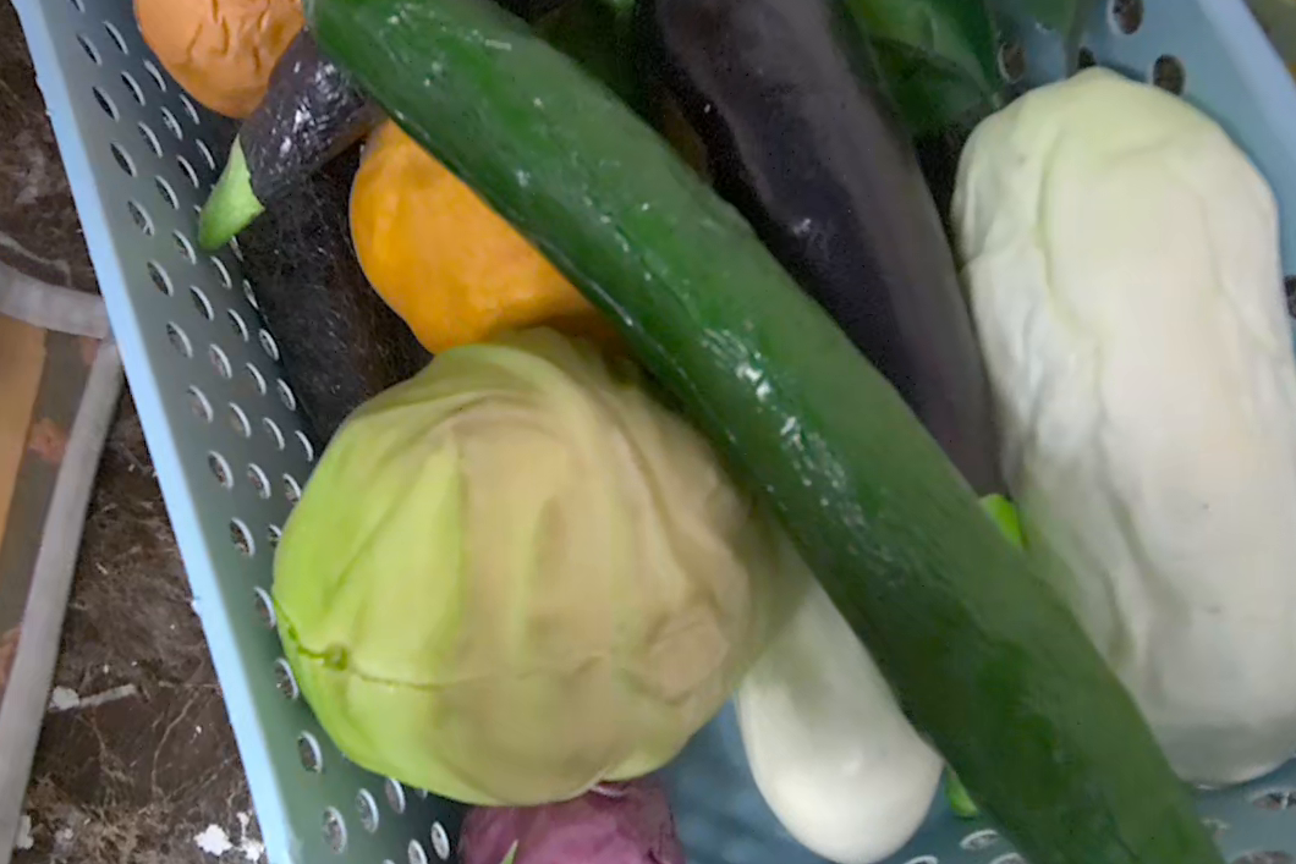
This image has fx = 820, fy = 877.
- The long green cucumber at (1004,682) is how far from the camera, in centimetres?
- Looks like 11.6 centimetres.
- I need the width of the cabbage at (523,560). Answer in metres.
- I'd say 0.080 metres.
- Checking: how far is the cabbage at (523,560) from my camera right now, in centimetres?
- The cabbage at (523,560) sits about 13.1 centimetres away.
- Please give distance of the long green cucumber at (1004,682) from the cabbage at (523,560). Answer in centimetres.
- Roughly 7.2 centimetres.
